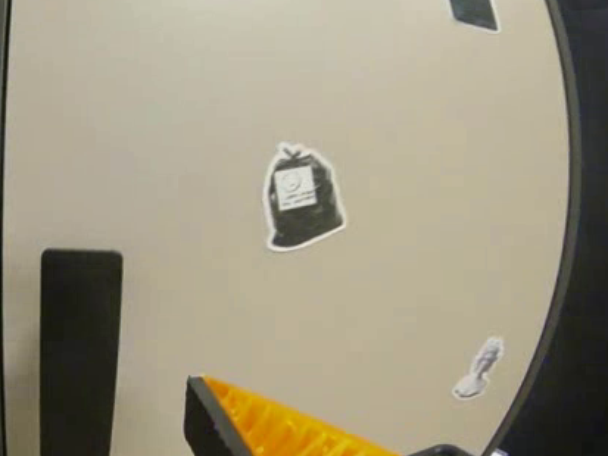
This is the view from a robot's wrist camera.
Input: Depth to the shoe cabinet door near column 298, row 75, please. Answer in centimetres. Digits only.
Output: 21.8
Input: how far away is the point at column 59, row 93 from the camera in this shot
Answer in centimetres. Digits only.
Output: 17.5
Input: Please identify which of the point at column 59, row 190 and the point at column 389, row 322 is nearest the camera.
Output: point at column 59, row 190
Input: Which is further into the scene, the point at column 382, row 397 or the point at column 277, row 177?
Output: point at column 382, row 397
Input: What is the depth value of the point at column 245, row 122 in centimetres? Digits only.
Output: 21.0
